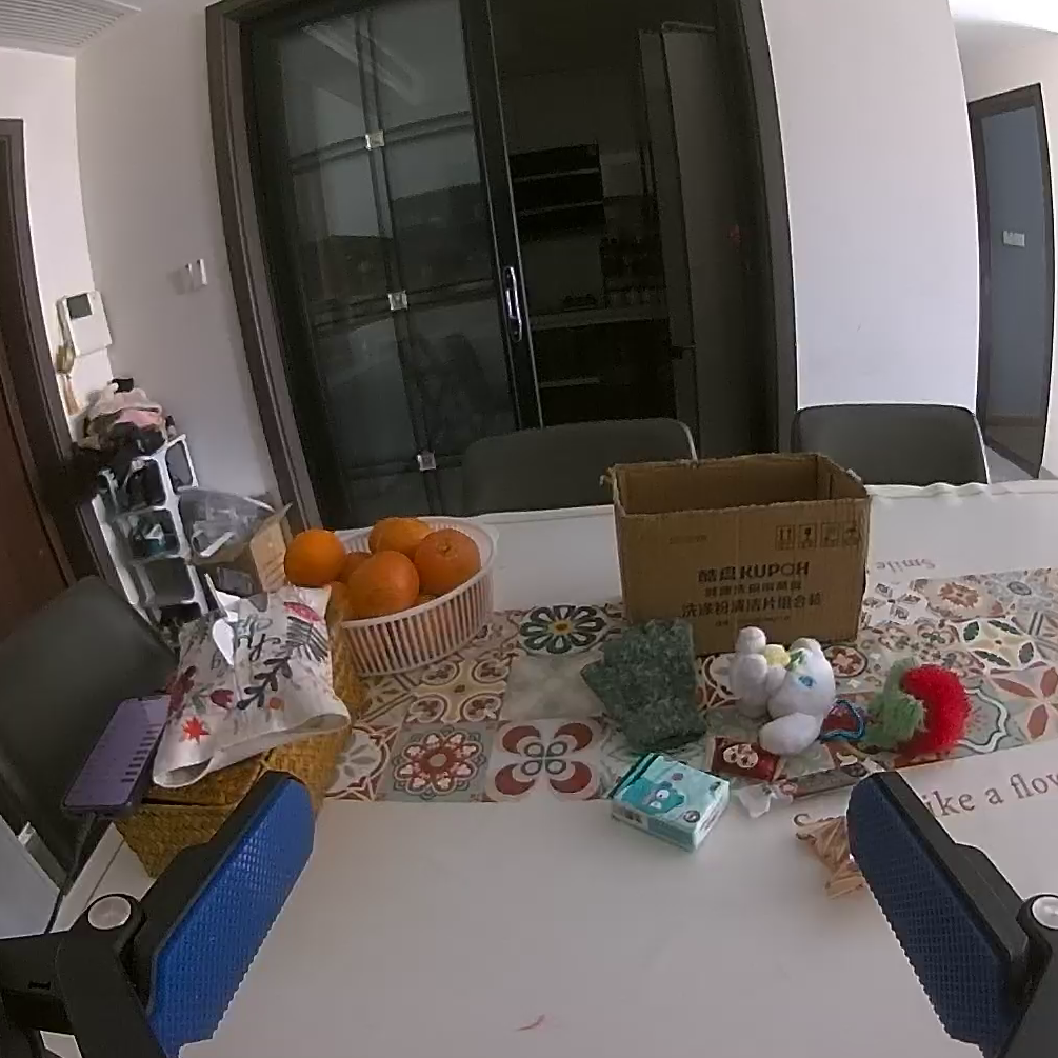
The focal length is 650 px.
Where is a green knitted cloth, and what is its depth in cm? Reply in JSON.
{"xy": [646, 683], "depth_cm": 53.1}
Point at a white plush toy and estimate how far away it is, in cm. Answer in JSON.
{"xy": [783, 694], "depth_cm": 48.4}
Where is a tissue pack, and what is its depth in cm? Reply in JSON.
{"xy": [670, 804], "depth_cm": 42.5}
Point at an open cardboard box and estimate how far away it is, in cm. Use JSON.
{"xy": [741, 541], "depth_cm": 54.9}
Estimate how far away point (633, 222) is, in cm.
172.9
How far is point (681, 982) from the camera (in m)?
0.331
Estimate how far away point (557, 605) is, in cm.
73.6
